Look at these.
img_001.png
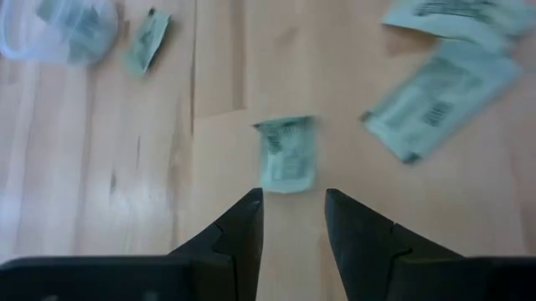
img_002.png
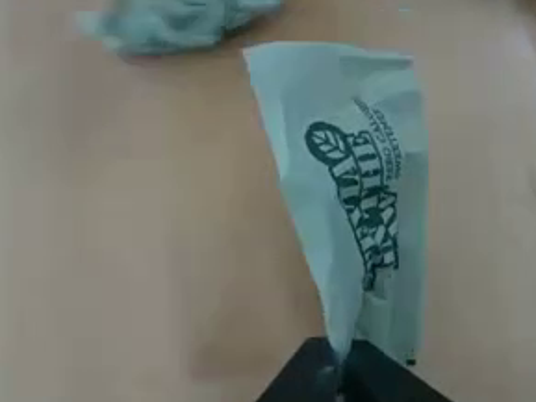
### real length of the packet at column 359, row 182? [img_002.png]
6.2 cm

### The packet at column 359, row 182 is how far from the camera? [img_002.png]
10.8 cm

